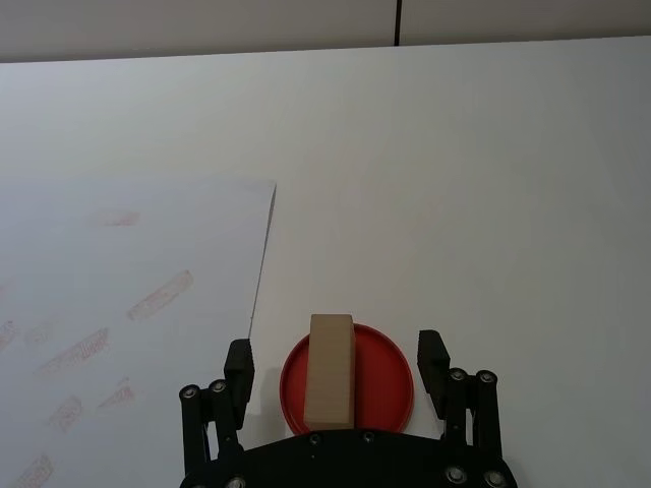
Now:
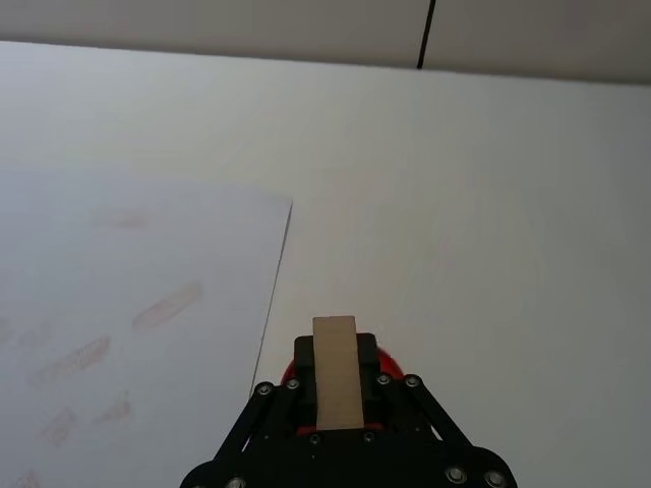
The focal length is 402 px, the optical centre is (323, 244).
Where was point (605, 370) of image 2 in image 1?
[593, 323]
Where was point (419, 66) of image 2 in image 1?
[396, 43]
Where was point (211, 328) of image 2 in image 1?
[202, 313]
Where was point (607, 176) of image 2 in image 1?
[592, 132]
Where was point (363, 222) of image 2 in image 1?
[346, 199]
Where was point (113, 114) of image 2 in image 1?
[100, 119]
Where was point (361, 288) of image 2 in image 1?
[346, 263]
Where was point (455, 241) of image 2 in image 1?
[438, 210]
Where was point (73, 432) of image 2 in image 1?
[79, 418]
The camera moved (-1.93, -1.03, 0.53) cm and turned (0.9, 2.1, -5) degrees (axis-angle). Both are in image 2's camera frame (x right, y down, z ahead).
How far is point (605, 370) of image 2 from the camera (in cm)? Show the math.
In image 1: (593, 323)
Lens distortion: small
With the camera's turn undone = (593, 323) rotated by (-0.9, -2.1, 5) degrees = (565, 350)
Shift in x = 565 - 605 = -40 px
Pixels from centre = 565 - 323 = 242 px
Depth = (focal length · move right - pixels from centre · move ahead) / shift = (402 · (-1.93) - 242 · 0.53) / (-40) = (-775.86 - 128.26) / (-40) = -904.12 / (-40) = 22.6 cm
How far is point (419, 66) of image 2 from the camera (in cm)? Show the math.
In image 1: (396, 43)
Lens distortion: small
With the camera's turn undone = (396, 43) rotated by (-0.9, -2.1, 5) degrees = (397, 58)
Shift in x = 397 - 419 = -22 px
Pixels from centre = 397 - 323 = 74 px
Depth = (focal length · move right - pixels from centre · move ahead) / shift = (402 · (-1.93) - 74 · 0.53) / (-22) = (-775.86 - 39.22) / (-22) = -815.08 / (-22) = 37.0 cm
